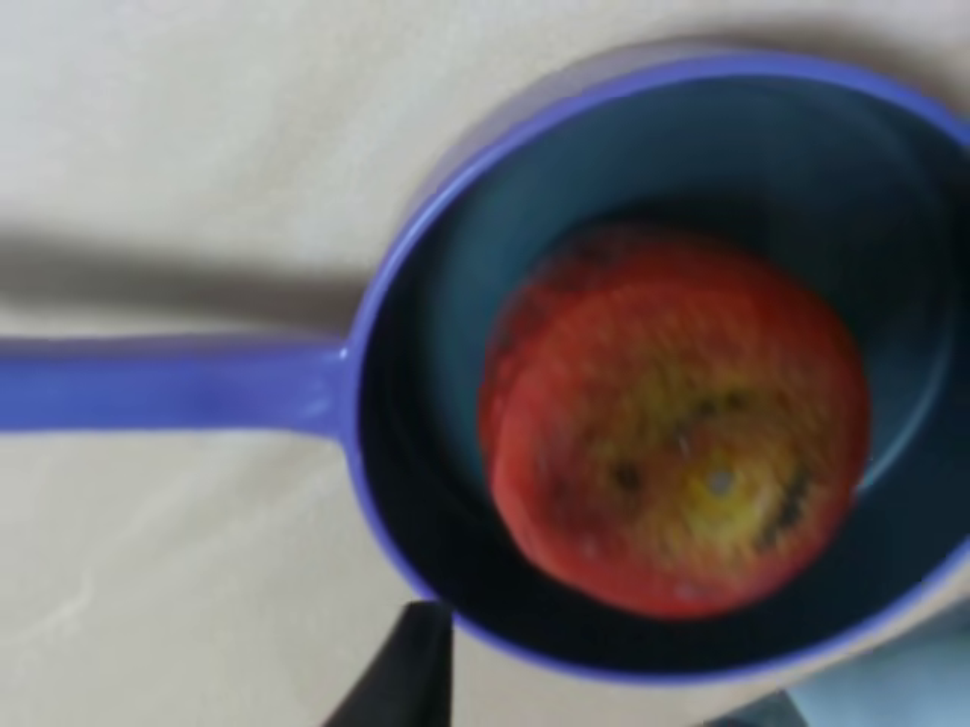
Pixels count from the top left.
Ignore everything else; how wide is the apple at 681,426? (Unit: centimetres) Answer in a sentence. The breadth of the apple at 681,426 is about 6.9 cm.
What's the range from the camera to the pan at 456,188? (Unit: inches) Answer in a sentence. The range from the camera to the pan at 456,188 is 6.2 in.
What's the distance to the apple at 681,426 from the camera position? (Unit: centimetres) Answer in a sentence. The apple at 681,426 lies at roughly 14.9 cm from the camera.
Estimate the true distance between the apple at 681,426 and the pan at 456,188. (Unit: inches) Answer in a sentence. Measured point to point, the apple at 681,426 and the pan at 456,188 are 2.2 in apart.
